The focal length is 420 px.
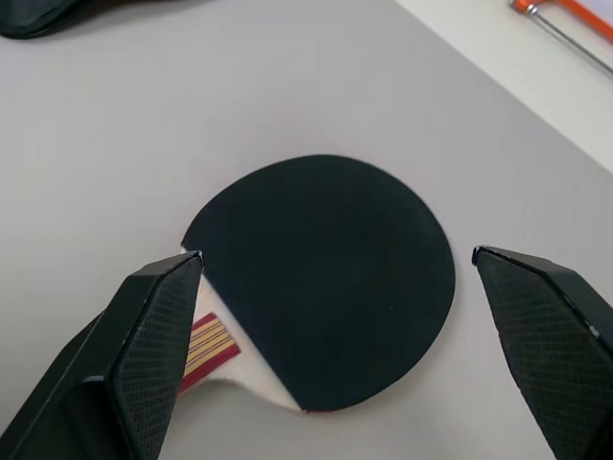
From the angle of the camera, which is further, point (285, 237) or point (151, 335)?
point (285, 237)

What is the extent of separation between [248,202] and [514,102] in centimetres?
24.8

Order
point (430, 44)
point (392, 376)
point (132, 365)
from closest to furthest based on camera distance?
1. point (132, 365)
2. point (392, 376)
3. point (430, 44)

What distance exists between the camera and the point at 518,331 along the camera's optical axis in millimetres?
87

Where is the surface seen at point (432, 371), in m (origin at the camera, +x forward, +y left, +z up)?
(0.224, -0.067, -0.075)

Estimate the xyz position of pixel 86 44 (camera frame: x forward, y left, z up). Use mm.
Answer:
(299, 160, 135)

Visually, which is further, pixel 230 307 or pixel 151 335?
pixel 230 307

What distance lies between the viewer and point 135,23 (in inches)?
12.44

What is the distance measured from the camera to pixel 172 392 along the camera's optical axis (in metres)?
0.081

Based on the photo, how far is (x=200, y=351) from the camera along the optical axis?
199 mm

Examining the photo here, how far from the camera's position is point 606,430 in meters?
0.063

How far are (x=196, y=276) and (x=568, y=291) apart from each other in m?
0.077

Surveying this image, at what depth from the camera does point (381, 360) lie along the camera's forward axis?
0.705 ft

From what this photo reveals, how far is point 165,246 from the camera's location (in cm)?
23.7

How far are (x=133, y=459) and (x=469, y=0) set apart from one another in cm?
47.7

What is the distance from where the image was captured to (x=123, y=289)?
75 millimetres

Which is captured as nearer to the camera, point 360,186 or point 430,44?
point 360,186

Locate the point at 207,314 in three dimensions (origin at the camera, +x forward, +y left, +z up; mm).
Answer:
(210, 50, -43)

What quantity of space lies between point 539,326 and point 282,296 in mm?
154

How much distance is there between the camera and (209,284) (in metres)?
0.220

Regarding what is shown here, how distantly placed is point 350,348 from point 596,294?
15.2cm

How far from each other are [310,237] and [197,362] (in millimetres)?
91

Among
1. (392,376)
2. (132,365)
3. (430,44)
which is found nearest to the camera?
(132,365)
